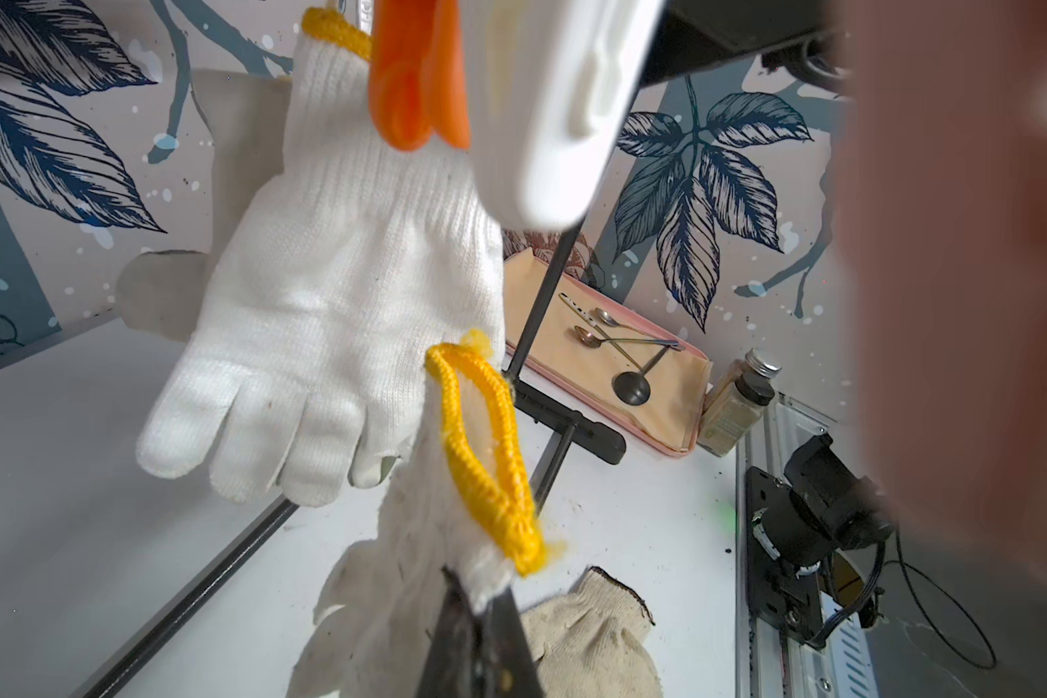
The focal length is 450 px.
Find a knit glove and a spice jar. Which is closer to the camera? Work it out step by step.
Knit glove: at (360, 270), depth ≈ 17.2 cm
Spice jar: at (747, 395), depth ≈ 55.4 cm
Compare the depths: 17.2 < 55.4
Answer: knit glove
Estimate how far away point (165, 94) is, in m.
0.512
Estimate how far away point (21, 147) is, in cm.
41.9
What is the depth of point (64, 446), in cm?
38.8
